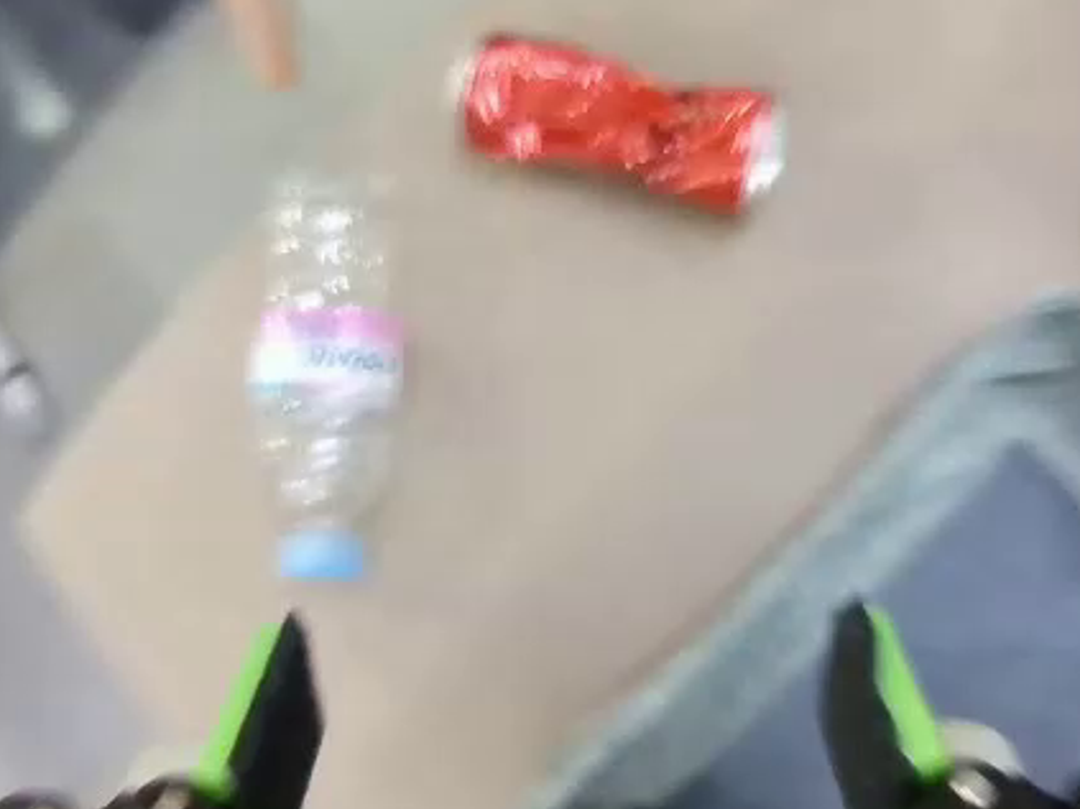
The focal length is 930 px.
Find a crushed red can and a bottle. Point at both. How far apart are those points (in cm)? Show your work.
Crushed red can: pixel (542, 103), depth ≈ 34.6 cm
Bottle: pixel (328, 353), depth ≈ 34.4 cm
Gap in the image plane ≈ 12.6 cm
Depth gap = 34.6 - 34.4 = 0.2 cm
Straight-line distance = √(gap in the image plane² + depth gap²) = √(12.6² + 0.2²) = 12.6 cm
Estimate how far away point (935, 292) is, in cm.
33.4
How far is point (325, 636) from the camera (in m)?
0.38
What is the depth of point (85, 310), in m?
1.53
